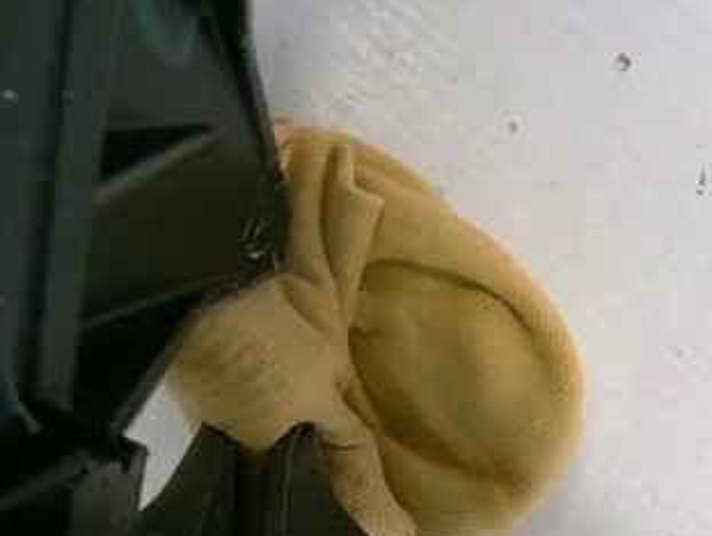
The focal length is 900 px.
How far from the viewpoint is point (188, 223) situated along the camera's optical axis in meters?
0.108

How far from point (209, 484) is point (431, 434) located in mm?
49

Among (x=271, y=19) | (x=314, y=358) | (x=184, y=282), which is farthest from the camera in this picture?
(x=271, y=19)

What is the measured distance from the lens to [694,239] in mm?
164

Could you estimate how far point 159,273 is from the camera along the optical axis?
106mm

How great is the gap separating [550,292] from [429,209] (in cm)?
3.0

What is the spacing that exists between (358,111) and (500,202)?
0.030 metres

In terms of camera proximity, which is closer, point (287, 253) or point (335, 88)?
point (287, 253)

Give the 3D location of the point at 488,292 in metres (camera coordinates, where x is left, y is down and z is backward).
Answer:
(-0.021, 0.004, -0.145)

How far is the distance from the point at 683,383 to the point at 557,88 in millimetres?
57

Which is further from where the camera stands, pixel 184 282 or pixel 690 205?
pixel 690 205

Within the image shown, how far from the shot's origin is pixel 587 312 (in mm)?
163

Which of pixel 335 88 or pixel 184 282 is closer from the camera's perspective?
pixel 184 282

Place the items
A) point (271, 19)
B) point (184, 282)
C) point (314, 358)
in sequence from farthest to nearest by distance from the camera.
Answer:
point (271, 19), point (314, 358), point (184, 282)

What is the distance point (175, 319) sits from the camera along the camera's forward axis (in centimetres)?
10.7

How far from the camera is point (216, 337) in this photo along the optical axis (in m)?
0.128

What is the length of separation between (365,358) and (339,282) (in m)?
0.014

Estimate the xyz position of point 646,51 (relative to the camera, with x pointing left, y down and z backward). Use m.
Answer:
(-0.051, -0.038, -0.165)

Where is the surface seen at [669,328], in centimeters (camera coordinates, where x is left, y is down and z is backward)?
(-5.6, 1.1, -16.3)

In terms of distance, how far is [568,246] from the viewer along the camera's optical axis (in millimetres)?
163

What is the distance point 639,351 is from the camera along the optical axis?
0.163 metres

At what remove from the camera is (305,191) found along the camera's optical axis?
0.142m
